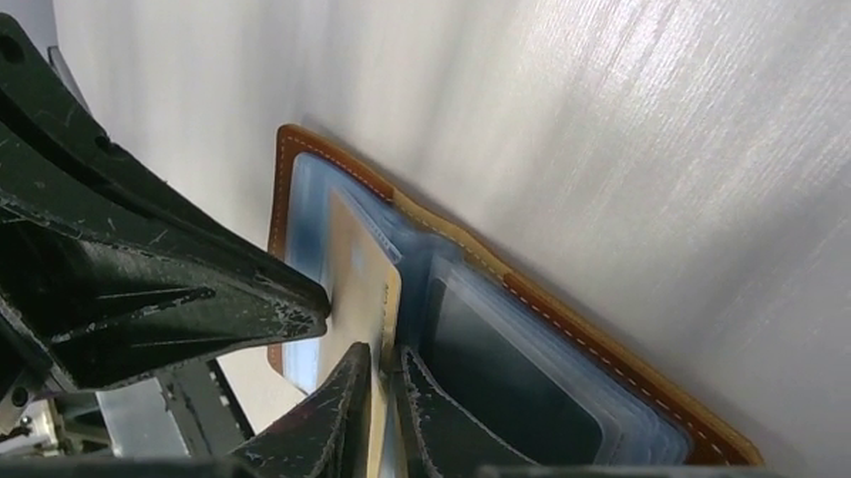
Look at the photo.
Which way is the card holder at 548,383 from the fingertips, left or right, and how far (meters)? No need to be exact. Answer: 0.03 meters to the right
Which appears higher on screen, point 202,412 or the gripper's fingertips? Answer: the gripper's fingertips
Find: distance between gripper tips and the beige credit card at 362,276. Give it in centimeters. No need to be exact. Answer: ~2 centimeters
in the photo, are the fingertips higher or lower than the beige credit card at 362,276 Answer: lower
